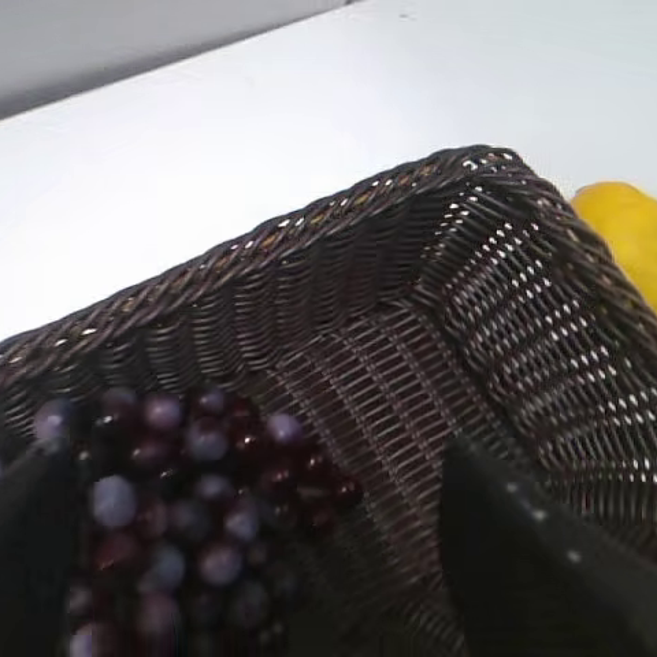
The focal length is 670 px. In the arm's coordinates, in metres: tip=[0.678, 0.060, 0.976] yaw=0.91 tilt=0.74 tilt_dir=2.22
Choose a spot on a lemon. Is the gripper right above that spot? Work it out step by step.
Lemon: pixel (642, 232)
Spot straight below the gripper: (144, 522)
Error right in the image: about 0.253 m
Error up in the image: about 0.152 m
Image right, in the arm's axes = (cos(yaw), sin(yaw)) = (cos(0.91), sin(0.91)) = (0.614, 0.790)
Image up, in the arm's axes = (-sin(yaw), cos(yaw)) = (-0.790, 0.614)
Move = error right * image right + error up * image up = 0.253 * (0.614, 0.790) + 0.152 * (-0.790, 0.614) = (0.035, 0.293) m
Target = tip + move = (0.678, 0.060) + (0.035, 0.293) = (0.713, 0.353) m
Distance to move = sqrt(0.035^2 + 0.293^2) = 0.295 m
Lined up (within 0.02 m)? 0.295 >= 0.02, so no
